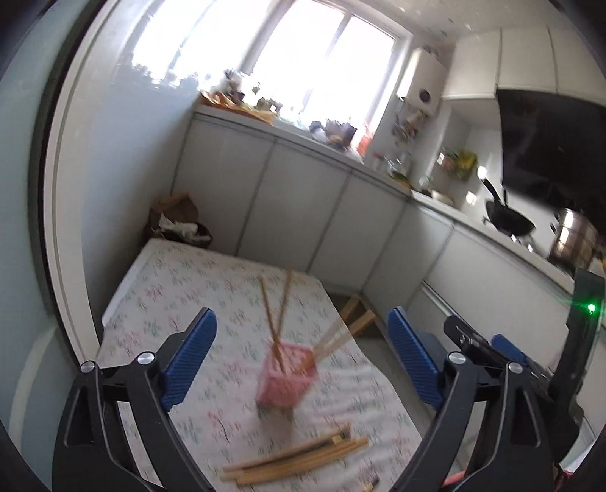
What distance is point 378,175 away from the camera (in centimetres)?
113.9

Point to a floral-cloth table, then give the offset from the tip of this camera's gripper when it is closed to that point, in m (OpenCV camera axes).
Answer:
(181, 287), offset (-0.293, 0.059, 0.376)

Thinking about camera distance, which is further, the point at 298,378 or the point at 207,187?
the point at 207,187

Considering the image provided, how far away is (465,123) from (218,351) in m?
2.10

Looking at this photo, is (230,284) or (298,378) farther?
(230,284)

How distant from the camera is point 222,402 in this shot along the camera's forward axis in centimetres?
30.4

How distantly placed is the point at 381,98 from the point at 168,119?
1.62m

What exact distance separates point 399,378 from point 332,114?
1770mm

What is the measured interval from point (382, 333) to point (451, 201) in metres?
0.93

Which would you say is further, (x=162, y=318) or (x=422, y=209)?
(x=422, y=209)

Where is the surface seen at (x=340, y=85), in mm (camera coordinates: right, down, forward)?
(284, -1262, 1476)

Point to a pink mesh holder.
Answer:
[283, 377]

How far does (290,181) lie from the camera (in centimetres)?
106.5

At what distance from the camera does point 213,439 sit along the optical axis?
23.4 cm

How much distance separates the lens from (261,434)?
27.6cm

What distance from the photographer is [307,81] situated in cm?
142.1

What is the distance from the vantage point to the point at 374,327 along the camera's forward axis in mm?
1262

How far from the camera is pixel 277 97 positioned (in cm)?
140.1

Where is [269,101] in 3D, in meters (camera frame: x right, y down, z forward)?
(-0.232, -1.016, 1.371)
